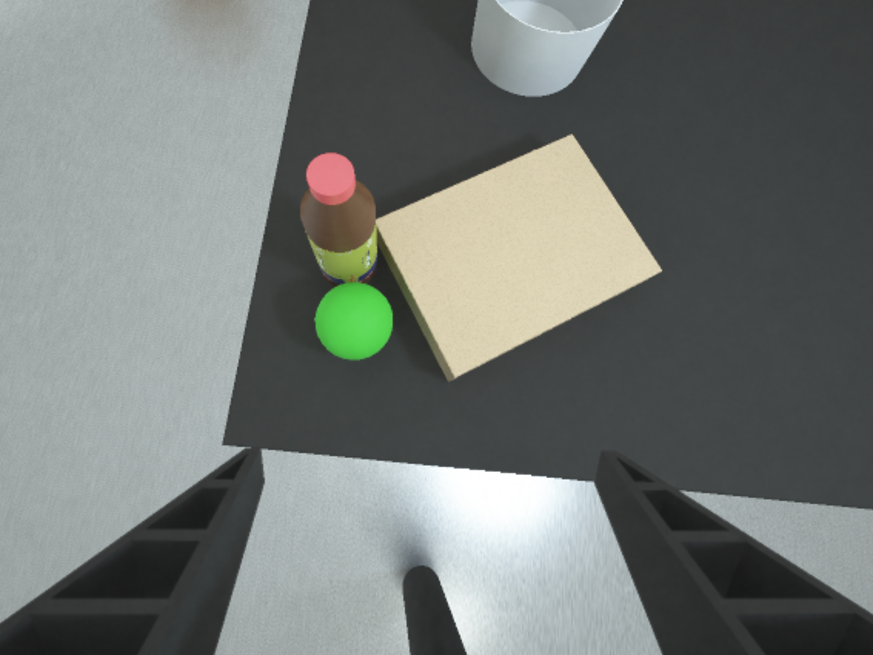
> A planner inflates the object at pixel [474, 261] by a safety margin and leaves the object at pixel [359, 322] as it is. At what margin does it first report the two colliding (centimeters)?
2.1
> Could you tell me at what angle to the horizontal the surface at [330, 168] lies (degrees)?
0
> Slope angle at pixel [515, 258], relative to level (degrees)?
0
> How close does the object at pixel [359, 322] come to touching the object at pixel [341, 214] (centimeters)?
0.5
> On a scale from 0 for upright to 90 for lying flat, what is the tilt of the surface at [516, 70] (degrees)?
3
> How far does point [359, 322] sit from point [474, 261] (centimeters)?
11.9
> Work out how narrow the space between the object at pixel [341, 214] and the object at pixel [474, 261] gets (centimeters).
0.6
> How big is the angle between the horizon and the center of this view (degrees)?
77
